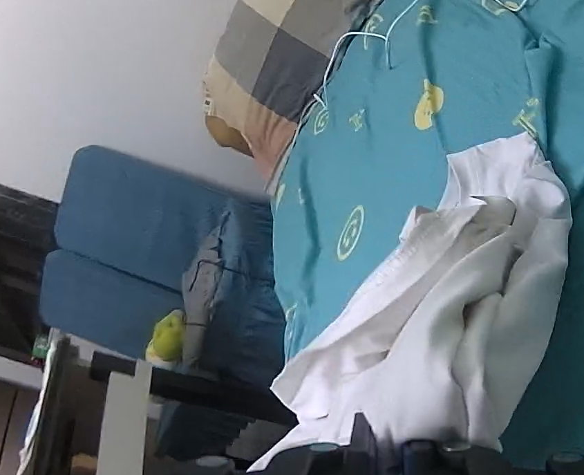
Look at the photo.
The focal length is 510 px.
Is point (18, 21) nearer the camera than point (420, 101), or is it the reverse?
point (420, 101)
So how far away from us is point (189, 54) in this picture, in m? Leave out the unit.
1.36
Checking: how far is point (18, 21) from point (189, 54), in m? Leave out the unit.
0.54
